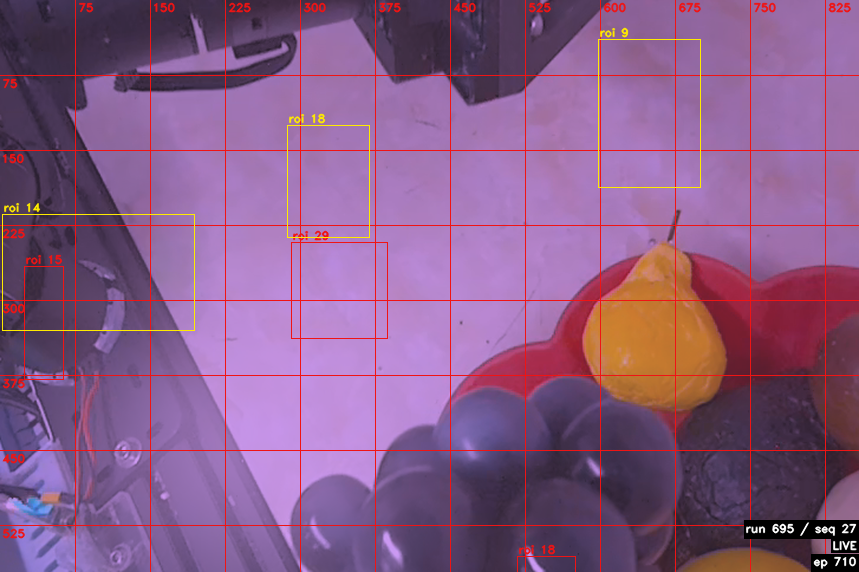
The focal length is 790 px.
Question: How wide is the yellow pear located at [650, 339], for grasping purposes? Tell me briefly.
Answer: 2.0 in or so.

